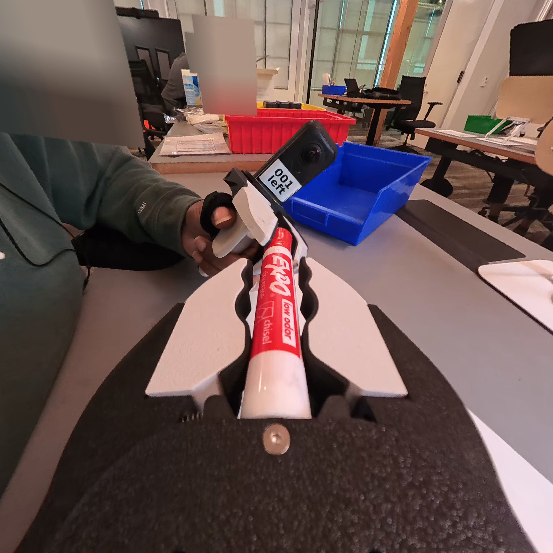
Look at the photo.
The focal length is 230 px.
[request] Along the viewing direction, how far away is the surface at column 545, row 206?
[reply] Approximately 1.429 m
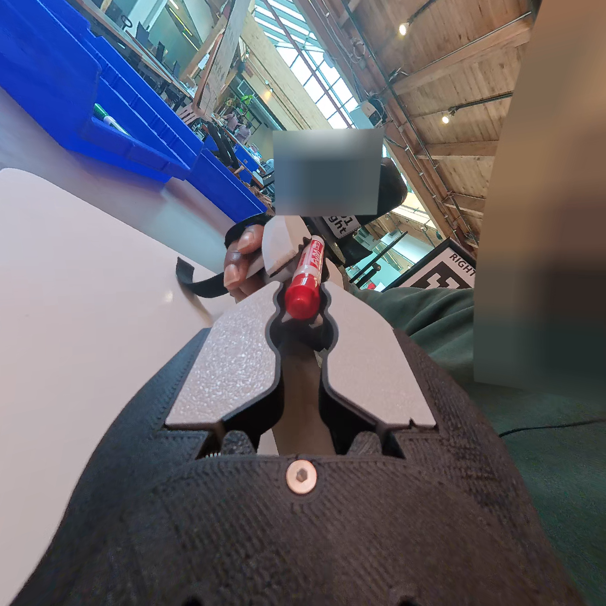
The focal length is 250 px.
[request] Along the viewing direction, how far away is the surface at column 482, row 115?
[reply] Approximately 3.397 m
